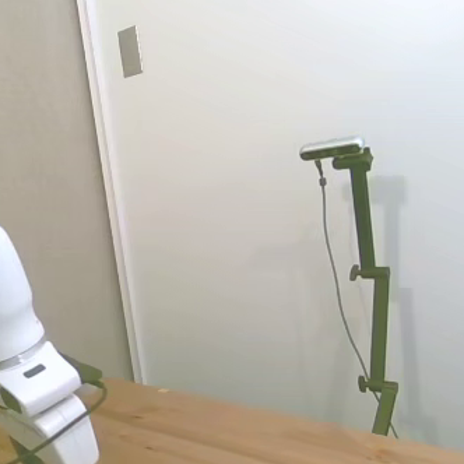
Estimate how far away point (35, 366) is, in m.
0.542
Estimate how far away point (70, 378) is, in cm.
53.3
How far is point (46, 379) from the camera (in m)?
0.527
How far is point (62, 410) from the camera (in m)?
0.528
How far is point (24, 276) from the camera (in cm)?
54.3
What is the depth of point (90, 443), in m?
0.543
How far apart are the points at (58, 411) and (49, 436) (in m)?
0.024
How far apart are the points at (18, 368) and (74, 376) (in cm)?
5.6
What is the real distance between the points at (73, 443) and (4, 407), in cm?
9.2
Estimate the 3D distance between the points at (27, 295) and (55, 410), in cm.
11.5
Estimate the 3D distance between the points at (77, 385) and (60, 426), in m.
0.043
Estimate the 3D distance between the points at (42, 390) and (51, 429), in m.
0.038
